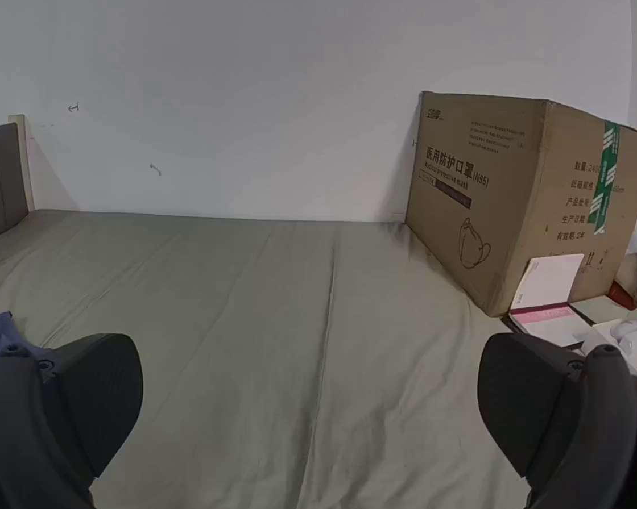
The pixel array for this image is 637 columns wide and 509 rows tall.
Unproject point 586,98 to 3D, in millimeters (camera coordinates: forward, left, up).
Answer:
(1072, -1308, 663)

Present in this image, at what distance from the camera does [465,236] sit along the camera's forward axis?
807 millimetres

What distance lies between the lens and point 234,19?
0.801 m

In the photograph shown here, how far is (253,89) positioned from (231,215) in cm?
44.5

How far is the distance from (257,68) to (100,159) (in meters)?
0.651

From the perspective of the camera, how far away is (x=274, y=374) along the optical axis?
1.691 feet

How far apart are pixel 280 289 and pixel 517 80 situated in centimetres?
119.4

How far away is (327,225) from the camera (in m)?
1.123

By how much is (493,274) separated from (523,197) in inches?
7.72

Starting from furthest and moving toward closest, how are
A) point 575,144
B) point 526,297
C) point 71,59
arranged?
point 71,59 → point 526,297 → point 575,144

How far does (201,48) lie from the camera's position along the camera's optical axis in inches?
32.67

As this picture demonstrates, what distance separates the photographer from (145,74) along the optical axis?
837mm

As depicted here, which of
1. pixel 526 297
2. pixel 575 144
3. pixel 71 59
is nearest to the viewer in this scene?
pixel 575 144

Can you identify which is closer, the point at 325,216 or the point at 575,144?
the point at 575,144

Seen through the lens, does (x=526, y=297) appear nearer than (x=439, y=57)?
Yes

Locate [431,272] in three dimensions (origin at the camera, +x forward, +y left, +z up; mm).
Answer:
(864, -310, -58)

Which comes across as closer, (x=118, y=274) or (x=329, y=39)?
(x=118, y=274)

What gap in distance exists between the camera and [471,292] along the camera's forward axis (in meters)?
0.775

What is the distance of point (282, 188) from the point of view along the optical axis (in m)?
1.091

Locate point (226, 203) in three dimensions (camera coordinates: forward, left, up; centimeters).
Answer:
(108.9, 32.1, 17.2)

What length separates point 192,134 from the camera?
0.960 m

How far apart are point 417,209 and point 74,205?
1.291 m

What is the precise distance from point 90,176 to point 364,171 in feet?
3.332
